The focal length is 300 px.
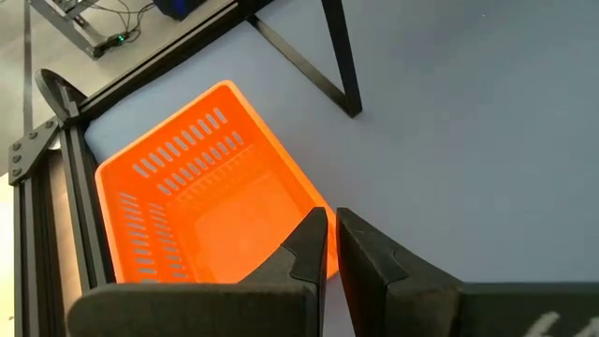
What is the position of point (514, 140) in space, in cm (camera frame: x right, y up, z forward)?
(13.6, 1.9, 19.2)

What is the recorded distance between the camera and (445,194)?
188mm

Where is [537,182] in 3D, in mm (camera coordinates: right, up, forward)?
(138, -6, 176)

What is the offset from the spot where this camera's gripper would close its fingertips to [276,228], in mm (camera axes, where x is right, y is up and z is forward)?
(-27, -20, 98)

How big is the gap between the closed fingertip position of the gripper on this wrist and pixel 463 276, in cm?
10.3

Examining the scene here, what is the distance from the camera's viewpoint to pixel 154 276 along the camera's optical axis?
0.178m

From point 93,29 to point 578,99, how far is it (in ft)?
10.488

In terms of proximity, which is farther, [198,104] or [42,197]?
[42,197]

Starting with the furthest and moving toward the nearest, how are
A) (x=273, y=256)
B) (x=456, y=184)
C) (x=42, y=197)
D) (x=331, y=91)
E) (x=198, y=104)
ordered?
1. (x=42, y=197)
2. (x=331, y=91)
3. (x=198, y=104)
4. (x=456, y=184)
5. (x=273, y=256)

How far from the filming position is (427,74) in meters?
0.237

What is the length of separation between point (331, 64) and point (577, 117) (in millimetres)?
180

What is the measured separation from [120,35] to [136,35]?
0.502ft

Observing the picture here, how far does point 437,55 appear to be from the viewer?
0.796 feet

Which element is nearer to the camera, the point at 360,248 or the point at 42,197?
the point at 360,248

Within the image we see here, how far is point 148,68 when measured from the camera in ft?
1.087

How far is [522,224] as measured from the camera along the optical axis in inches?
6.59

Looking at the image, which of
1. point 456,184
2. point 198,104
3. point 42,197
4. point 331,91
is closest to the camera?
point 456,184

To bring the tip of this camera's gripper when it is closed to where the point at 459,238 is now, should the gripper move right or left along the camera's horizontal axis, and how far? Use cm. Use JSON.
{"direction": "right", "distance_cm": 8.0}

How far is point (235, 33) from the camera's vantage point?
34.1 cm

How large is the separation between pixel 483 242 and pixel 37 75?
17.39 inches

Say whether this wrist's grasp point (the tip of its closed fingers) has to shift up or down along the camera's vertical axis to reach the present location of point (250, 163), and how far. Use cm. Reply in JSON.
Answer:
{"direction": "up", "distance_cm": 2.5}

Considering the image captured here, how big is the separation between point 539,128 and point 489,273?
0.101m

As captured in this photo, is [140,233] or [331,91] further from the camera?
[331,91]

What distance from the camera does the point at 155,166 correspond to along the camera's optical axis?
22.3 centimetres

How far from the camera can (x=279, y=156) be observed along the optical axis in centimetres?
17.1

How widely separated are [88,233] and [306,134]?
0.624 feet

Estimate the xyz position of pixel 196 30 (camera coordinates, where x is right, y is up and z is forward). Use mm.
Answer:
(-118, 157, 337)
